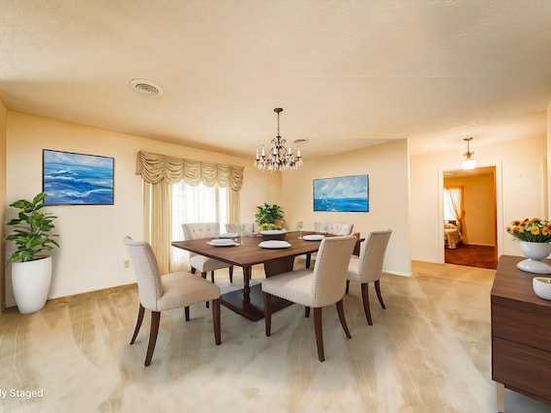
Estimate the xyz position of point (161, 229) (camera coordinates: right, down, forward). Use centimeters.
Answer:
(-194, 39, 374)

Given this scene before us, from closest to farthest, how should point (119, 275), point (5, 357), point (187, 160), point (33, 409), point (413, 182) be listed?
point (33, 409) < point (5, 357) < point (119, 275) < point (187, 160) < point (413, 182)

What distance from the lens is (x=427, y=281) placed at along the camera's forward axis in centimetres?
369

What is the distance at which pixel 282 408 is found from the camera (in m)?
1.32

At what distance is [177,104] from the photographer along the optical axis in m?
2.50

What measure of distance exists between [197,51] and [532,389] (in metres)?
2.81

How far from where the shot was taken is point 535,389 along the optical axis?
1.20m

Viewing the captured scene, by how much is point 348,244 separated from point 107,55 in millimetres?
2353

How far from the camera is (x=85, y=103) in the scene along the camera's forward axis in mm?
2382

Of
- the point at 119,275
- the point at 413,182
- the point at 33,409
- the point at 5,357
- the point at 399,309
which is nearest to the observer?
the point at 33,409

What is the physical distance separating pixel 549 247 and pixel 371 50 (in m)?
1.81

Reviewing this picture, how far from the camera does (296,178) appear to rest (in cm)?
573

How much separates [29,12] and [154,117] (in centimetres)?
156

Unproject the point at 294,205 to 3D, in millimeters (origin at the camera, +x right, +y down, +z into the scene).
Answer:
(462, -24, 5783)

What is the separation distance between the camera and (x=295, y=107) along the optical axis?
268 centimetres

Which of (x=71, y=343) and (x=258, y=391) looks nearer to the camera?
(x=258, y=391)

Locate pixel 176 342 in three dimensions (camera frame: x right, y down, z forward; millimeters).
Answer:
(-861, 1181, 1931)

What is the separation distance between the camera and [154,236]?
12.1 feet

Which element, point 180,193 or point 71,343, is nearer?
point 71,343

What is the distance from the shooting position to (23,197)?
261cm

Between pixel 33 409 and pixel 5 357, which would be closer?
pixel 33 409

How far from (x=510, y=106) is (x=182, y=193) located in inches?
185

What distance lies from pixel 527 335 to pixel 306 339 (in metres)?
1.39
